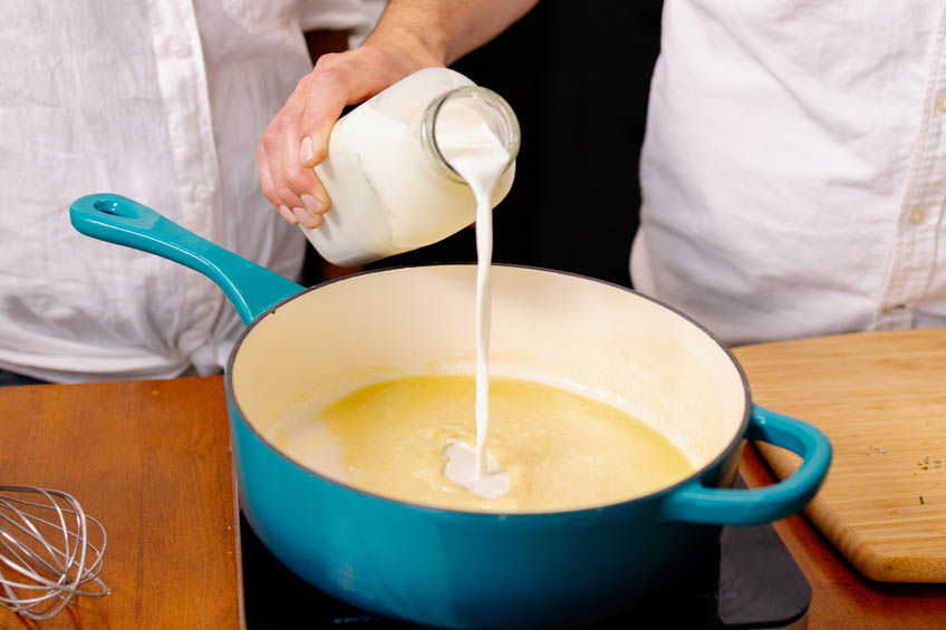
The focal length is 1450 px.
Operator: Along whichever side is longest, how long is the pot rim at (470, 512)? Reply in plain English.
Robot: From one end to the other, the pot rim at (470, 512) is roughly 24.3 cm.
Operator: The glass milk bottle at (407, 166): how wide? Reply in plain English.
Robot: To grasp the glass milk bottle at (407, 166), the gripper must open about 9.1 cm.
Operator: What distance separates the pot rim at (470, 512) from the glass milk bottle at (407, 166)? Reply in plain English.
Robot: The 3D distance between the pot rim at (470, 512) and the glass milk bottle at (407, 166) comes to 23.6 cm.
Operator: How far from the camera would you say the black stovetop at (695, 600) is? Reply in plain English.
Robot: The camera's distance to the black stovetop at (695, 600) comes out to 71.3 cm.
